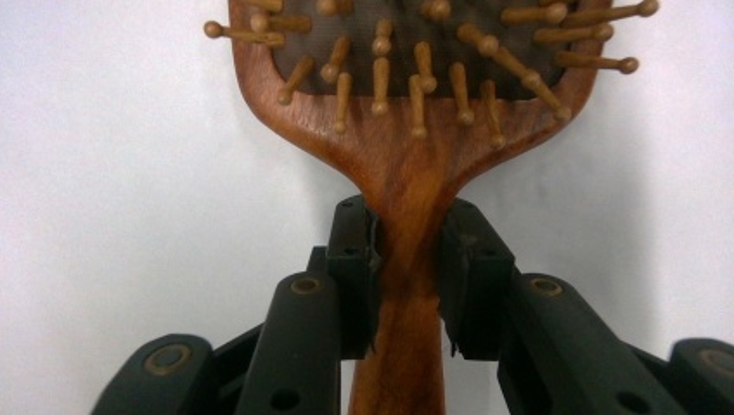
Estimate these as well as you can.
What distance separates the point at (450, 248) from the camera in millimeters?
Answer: about 77 mm
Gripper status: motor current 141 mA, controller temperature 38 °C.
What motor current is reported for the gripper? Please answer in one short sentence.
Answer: The reported motor current is 141 mA.
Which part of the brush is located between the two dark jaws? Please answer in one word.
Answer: Handle
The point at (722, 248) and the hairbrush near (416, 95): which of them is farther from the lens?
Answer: the point at (722, 248)
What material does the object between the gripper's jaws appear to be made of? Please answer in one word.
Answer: Wood
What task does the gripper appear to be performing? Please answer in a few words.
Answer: Gripping a hairbrush by its handle.
